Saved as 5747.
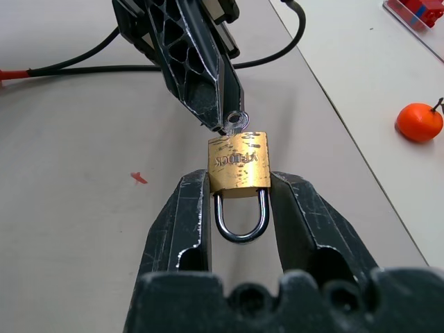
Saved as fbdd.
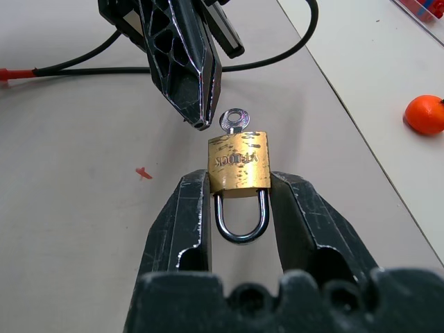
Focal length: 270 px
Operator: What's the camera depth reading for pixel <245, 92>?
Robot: 26.8 cm.
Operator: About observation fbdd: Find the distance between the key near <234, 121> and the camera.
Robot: 12.2 cm.
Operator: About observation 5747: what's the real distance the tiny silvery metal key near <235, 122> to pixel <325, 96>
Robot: 20.6 cm.
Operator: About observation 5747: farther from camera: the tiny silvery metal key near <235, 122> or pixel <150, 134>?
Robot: Pixel <150, 134>.
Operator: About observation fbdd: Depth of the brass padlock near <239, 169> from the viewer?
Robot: 10.2 cm.
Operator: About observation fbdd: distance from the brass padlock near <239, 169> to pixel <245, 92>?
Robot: 18.2 cm.
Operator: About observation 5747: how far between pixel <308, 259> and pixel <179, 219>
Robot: 3.3 cm.
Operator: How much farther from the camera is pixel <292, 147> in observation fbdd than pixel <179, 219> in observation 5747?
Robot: 16.9 cm.
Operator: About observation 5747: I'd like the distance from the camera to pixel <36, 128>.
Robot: 23.0 cm.
